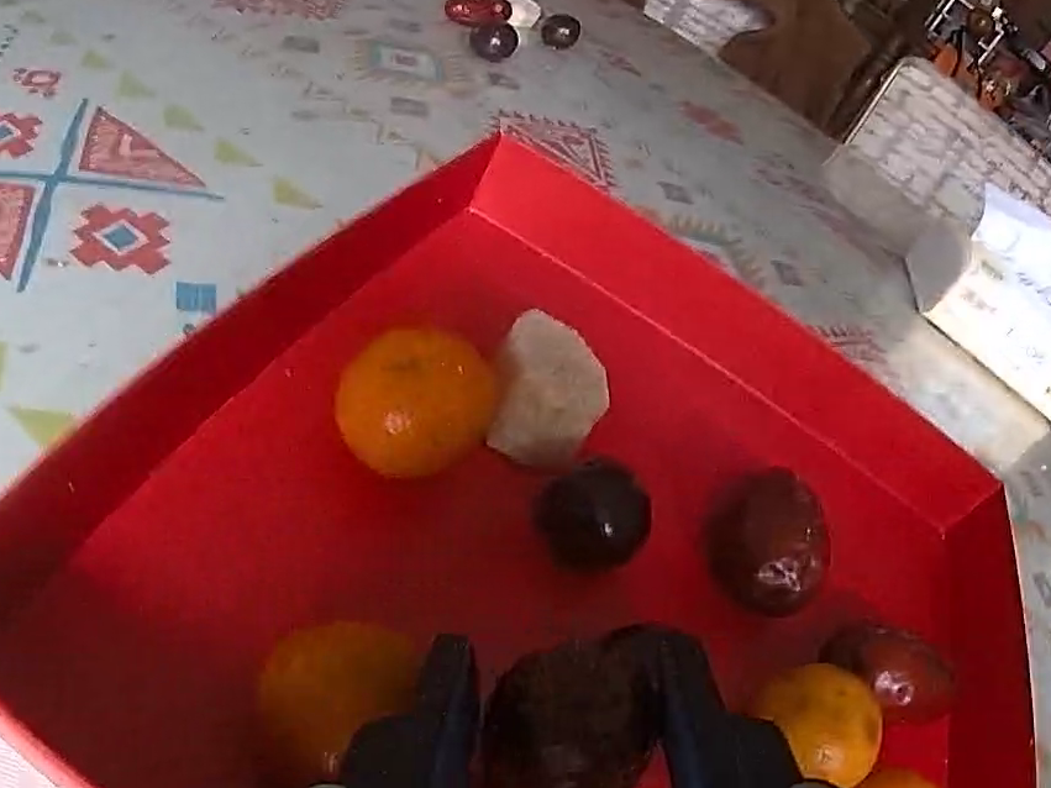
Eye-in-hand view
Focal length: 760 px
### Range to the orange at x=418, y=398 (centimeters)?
16.2 centimeters.

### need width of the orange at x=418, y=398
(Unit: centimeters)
3.6 centimeters.

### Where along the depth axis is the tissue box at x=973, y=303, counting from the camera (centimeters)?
41.9 centimeters.

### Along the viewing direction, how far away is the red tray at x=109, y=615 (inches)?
4.9 inches.

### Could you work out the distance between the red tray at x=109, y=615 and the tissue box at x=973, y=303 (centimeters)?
46.7 centimeters.

